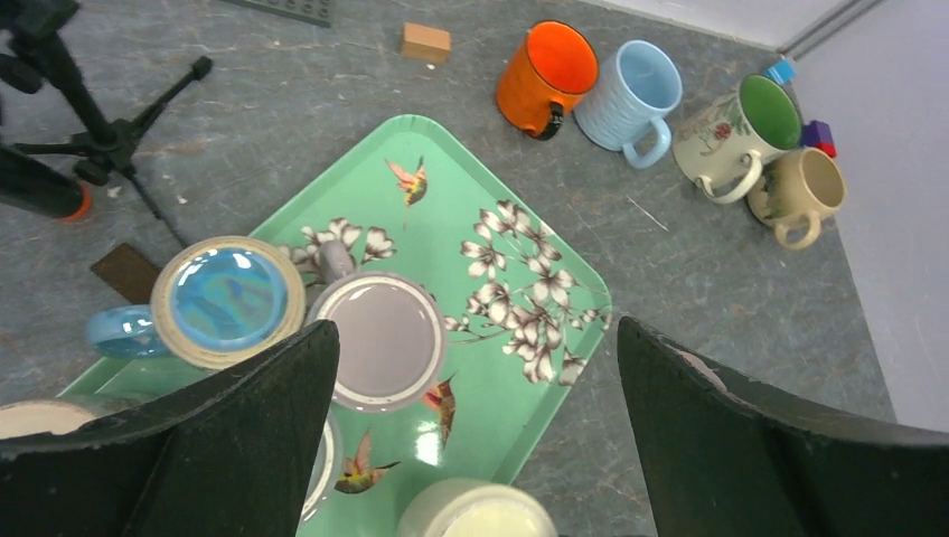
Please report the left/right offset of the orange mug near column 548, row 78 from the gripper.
Right 3 inches

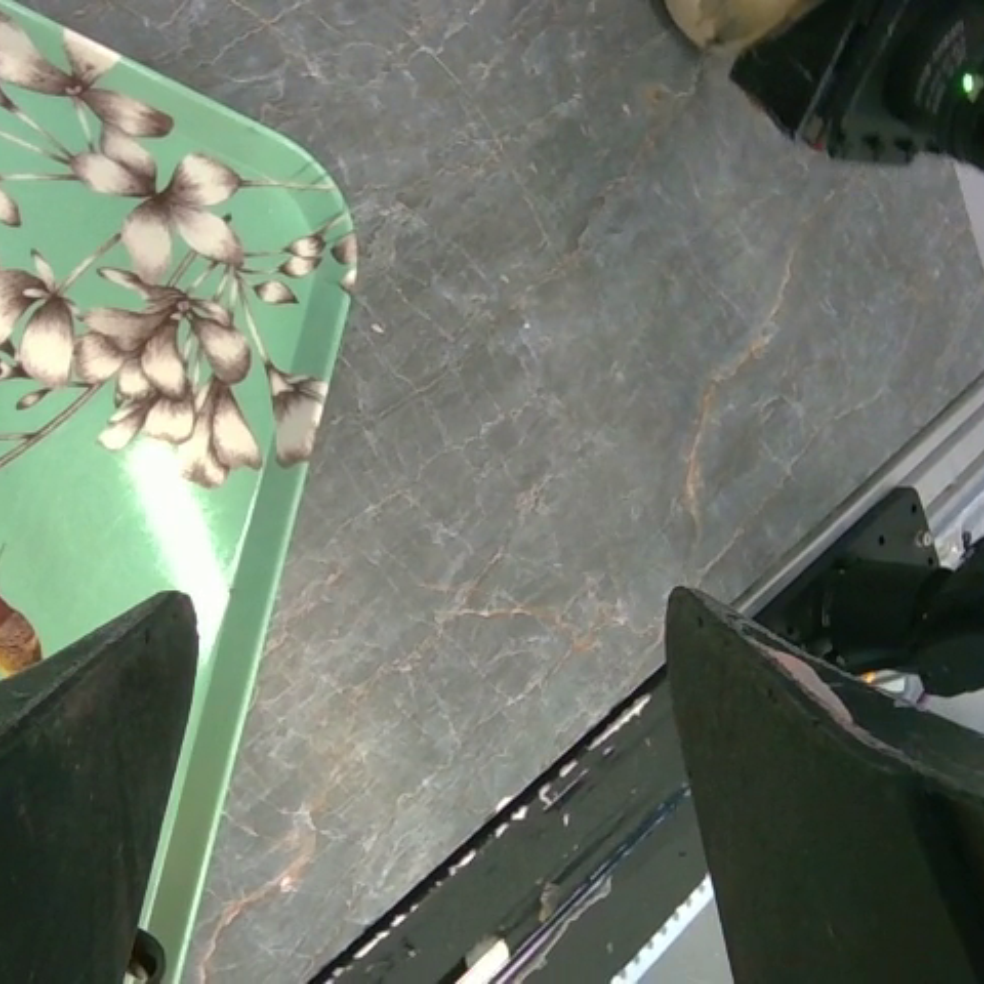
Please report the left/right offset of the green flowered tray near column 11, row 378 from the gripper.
Left 6 inches

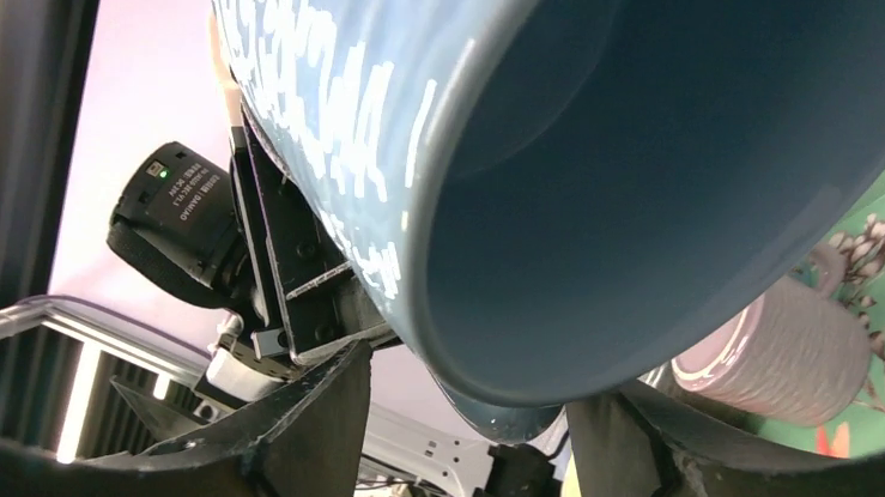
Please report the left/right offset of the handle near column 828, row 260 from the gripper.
Right 10 inches

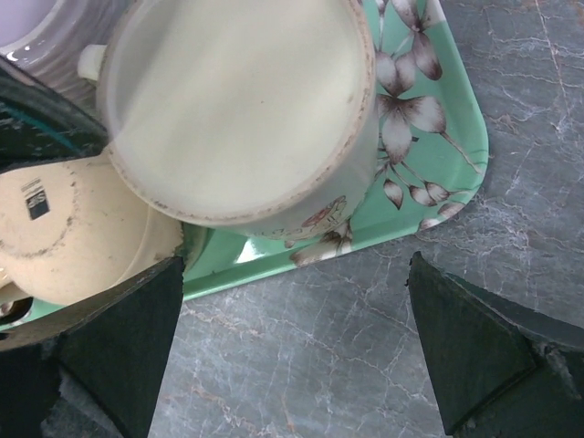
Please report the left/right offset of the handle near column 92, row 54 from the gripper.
Left 4 inches

